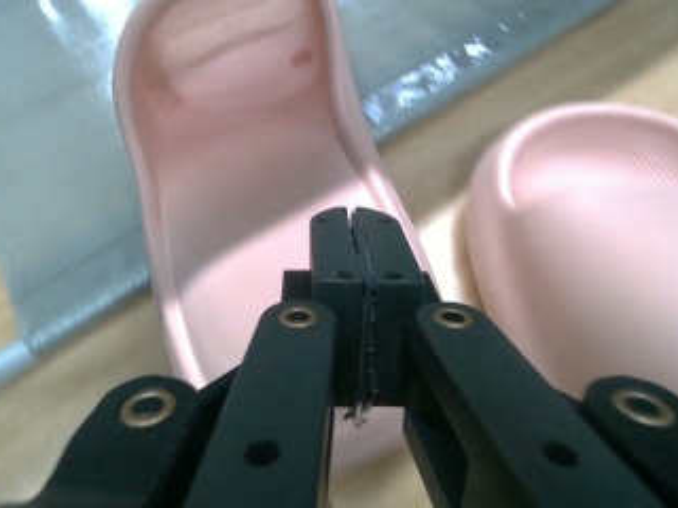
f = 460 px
viewer distance to point column 382, row 161:
21.3 cm.
closest between point column 335, row 282 and point column 509, row 96:
Point column 335, row 282.
point column 123, row 187 camera range:
20.8 cm.
camera range to point column 520, row 231:
15.1 cm.
point column 401, row 331 to point column 520, row 231 dist:
8.7 cm.
point column 649, row 242/point column 401, row 331 closer to camera:
Point column 401, row 331.
